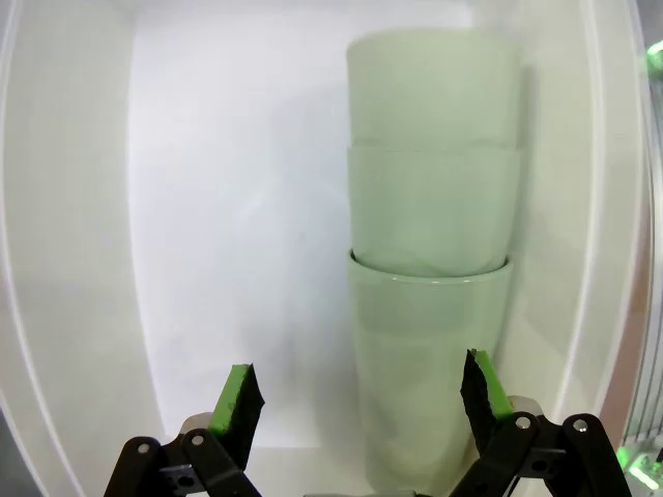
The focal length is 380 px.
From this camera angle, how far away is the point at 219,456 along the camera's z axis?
0.09 metres

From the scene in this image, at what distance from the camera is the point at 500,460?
77 mm

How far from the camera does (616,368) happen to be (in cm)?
30.1

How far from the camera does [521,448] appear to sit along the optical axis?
0.262 feet

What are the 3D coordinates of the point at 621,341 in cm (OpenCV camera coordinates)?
(29.7, 8.8, 29.9)

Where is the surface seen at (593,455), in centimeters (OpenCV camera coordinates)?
(6.7, 5.1, 7.0)

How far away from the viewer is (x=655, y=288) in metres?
0.38

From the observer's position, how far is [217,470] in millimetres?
81

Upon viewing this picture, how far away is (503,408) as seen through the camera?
0.327ft

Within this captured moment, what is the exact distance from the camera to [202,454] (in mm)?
87

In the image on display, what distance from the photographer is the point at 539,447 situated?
0.274ft

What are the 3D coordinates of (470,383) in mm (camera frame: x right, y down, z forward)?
(50, 46, 125)

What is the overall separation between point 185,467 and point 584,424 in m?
0.11
